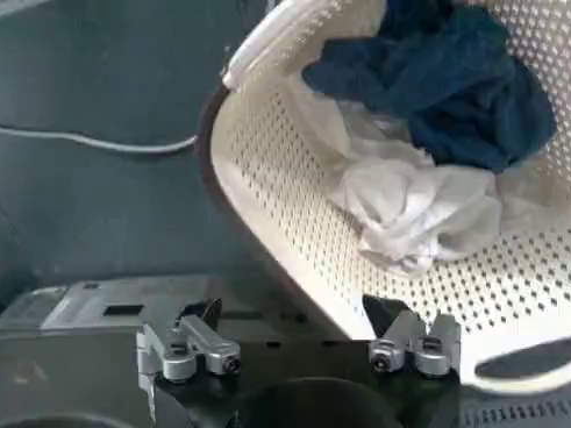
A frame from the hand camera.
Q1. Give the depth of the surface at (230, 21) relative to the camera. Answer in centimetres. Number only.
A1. 39.8

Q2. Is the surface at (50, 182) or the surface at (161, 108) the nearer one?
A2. surface at (161, 108)

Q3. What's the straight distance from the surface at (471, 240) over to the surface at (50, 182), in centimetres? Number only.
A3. 55.6

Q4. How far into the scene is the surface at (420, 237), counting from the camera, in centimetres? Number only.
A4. 41.9

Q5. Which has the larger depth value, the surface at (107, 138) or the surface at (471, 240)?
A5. surface at (107, 138)

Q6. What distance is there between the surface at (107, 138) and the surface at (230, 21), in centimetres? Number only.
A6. 22.5

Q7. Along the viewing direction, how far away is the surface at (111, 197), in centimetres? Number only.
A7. 54.5

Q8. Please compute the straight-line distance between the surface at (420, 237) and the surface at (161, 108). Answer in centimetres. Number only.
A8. 33.9

